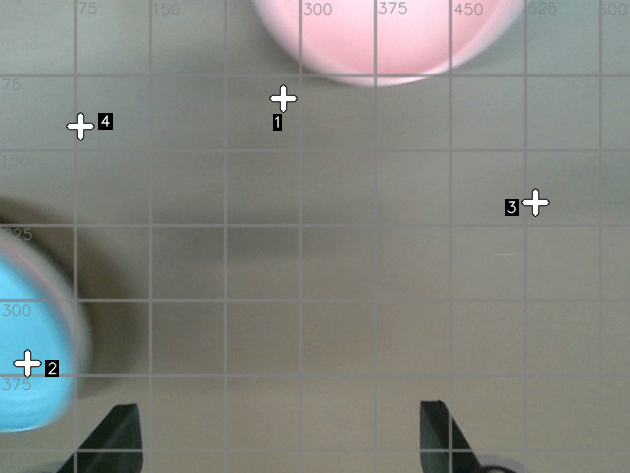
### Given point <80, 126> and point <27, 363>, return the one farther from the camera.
point <27, 363>

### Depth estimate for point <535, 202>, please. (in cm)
32.2

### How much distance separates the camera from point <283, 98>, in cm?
31.5

